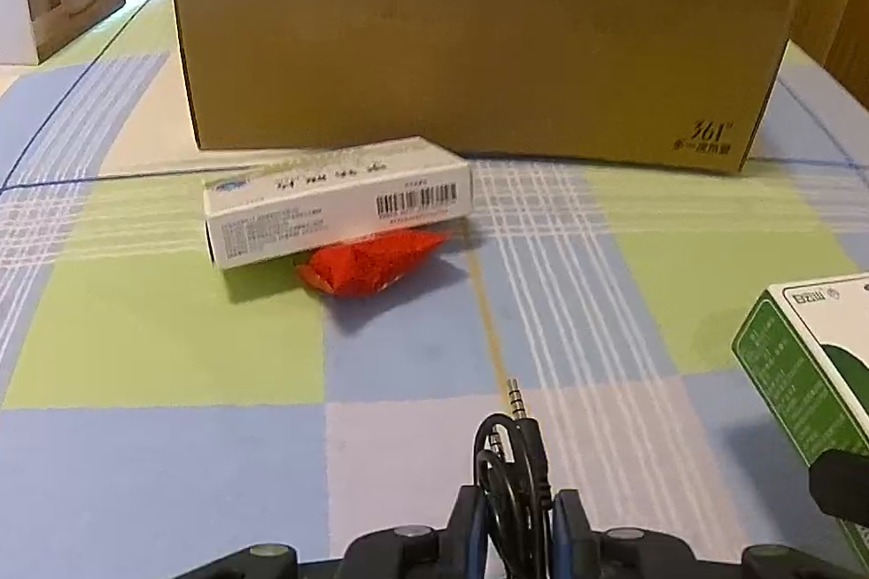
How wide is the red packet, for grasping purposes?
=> 2.3 cm
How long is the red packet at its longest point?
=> 5.6 cm
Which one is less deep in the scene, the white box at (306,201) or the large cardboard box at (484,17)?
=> the white box
